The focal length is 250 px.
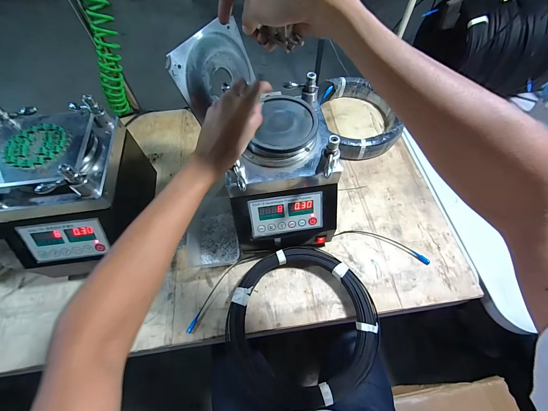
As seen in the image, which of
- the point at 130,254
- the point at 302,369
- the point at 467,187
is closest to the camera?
the point at 467,187

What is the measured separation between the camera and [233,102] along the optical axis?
0.35 metres

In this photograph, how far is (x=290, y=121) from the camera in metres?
0.50

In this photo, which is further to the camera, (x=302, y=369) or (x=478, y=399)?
(x=302, y=369)

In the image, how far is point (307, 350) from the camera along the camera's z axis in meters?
1.09

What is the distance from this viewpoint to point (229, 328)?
1.731 ft

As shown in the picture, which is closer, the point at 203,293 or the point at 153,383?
the point at 203,293

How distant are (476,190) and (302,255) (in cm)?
40.3

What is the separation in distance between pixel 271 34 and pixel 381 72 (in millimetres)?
180

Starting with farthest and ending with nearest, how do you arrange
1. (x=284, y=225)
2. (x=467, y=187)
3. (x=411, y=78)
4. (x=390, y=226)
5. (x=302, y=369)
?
(x=302, y=369), (x=390, y=226), (x=284, y=225), (x=467, y=187), (x=411, y=78)

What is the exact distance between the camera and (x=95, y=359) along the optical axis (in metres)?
0.23

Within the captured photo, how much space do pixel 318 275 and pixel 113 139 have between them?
0.55 m

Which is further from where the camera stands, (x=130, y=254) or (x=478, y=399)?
(x=478, y=399)

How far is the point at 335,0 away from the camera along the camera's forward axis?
20.9 cm

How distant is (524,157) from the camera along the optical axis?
0.610 feet

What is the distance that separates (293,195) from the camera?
1.674ft

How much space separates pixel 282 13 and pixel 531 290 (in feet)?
1.02

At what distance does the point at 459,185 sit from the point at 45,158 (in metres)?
0.62

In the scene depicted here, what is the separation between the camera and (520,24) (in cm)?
71.0

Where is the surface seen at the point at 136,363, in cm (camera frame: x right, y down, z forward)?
(-58.0, 66.5, 106.2)

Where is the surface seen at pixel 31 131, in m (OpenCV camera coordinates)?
(-0.459, -0.141, 0.477)

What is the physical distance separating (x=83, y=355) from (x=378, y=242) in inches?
24.02

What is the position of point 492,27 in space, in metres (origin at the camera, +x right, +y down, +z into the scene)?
(0.612, -0.500, 0.707)
